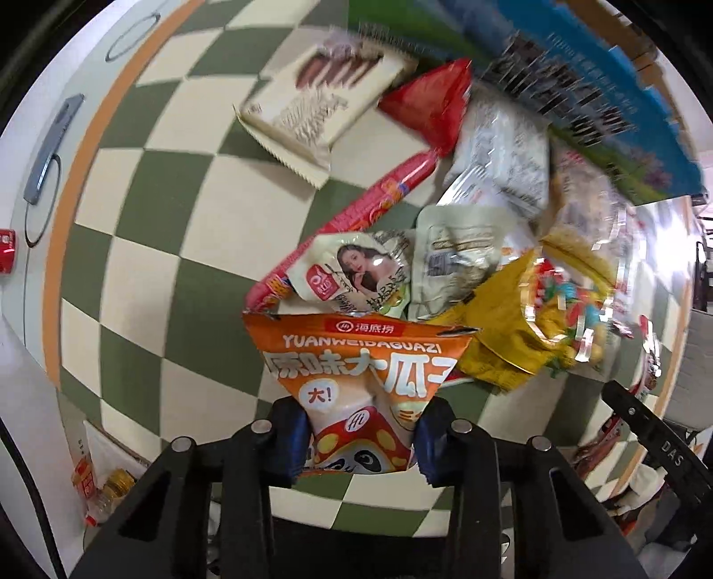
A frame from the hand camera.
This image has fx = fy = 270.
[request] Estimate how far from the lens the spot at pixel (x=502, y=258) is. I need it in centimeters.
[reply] 15.6 cm.
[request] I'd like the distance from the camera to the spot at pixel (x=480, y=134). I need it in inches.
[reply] 5.7 in.
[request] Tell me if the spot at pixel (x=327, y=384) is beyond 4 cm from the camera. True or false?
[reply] True.
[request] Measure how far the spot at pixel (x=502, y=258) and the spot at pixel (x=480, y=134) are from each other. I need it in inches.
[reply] 3.4 in.
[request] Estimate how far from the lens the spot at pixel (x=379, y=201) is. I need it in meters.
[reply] 0.152 m.
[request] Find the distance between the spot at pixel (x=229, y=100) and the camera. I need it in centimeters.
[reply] 14.2 cm.
